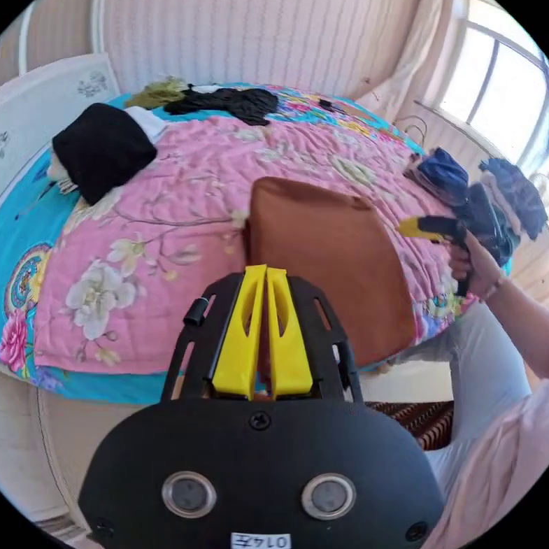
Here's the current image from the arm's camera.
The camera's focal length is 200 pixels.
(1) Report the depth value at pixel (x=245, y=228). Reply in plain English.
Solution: Around 33.2 centimeters.
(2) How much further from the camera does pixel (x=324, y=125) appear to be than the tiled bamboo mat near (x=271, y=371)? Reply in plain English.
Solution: There isn't a tiled bamboo mat in this view.
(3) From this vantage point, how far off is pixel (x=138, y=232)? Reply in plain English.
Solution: About 28.3 centimeters.
